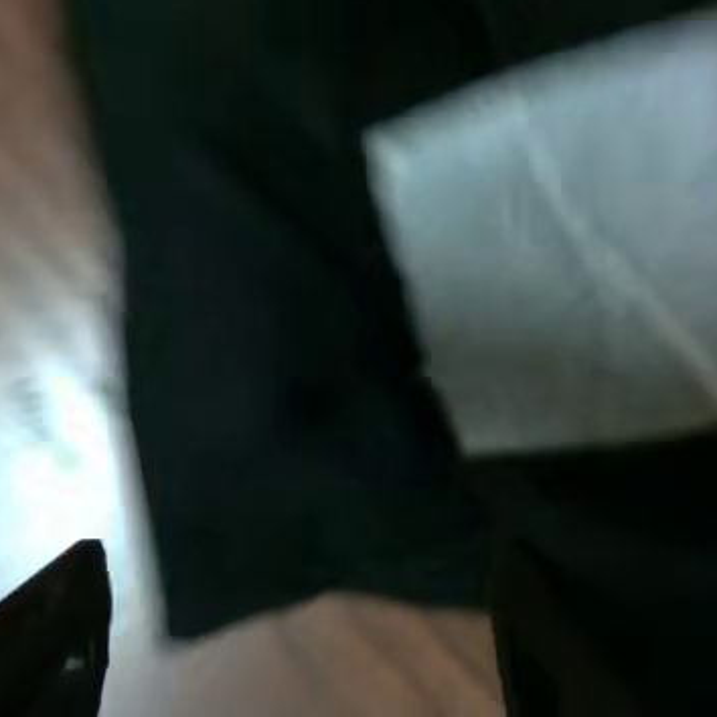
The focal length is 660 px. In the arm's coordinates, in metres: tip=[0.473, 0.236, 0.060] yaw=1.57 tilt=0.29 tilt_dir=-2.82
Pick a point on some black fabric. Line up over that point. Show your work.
Black fabric: at (260, 353)
Where the gripper would land: (321, 452)
Gap right in the picture ≈ -0.015 m
Gap up in the picture ≈ 0.024 m
Picture right, in the arm's axes = (cos(yaw), sin(yaw)) = (cos(1.57), sin(1.57)) = (0.001, 1.000)
Picture up, in the arm's axes = (-sin(yaw), cos(yaw)) = (-1.000, 0.001)
Move = gap right × picture right + gap up × picture up = -0.015 × (0.001, 1.000) + 0.024 × (-1.000, 0.001) = (-0.024, -0.015) m
Target = tip + move = (0.473, 0.236) + (-0.024, -0.015) = (0.449, 0.221) m
Length of the move = √((-0.024)² + (-0.015)²) = 0.028 m
Lined up before moving (within 0.02 m)? 0.028 ≥ 0.02, so no
